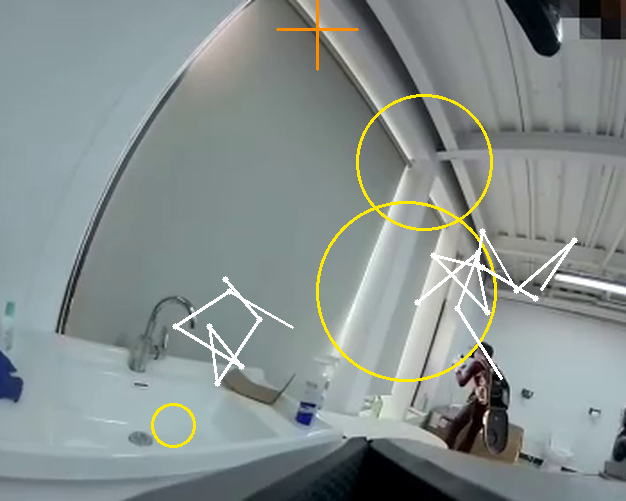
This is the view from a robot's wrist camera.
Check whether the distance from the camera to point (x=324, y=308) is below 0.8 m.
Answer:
no
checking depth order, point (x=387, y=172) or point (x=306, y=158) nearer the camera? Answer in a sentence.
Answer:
That would be point (x=306, y=158).
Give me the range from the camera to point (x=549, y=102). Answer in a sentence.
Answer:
Point (x=549, y=102) sits about 1.39 m away.
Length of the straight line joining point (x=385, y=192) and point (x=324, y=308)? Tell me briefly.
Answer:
Around 1.02 m.
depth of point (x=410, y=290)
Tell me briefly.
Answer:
Close to 2.50 m.
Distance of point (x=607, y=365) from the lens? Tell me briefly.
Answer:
About 2.31 m from the camera.
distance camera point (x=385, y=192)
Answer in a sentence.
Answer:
Point (x=385, y=192) sits about 2.05 m away.
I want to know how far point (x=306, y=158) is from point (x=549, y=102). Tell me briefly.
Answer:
Close to 1.73 m.
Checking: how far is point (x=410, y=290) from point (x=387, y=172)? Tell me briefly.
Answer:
Somewhere around 1.16 m.
